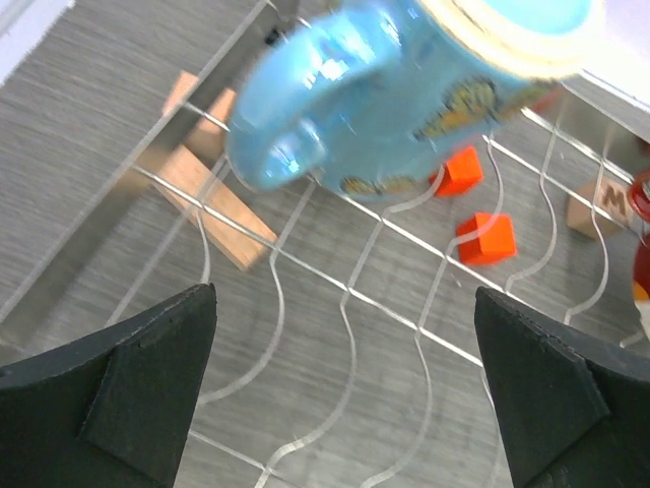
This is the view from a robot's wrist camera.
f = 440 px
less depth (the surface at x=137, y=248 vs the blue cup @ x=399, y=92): The blue cup @ x=399, y=92
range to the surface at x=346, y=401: 23.2 centimetres
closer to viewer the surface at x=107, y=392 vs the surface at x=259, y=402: The surface at x=107, y=392
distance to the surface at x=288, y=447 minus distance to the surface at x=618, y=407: 15.1 centimetres
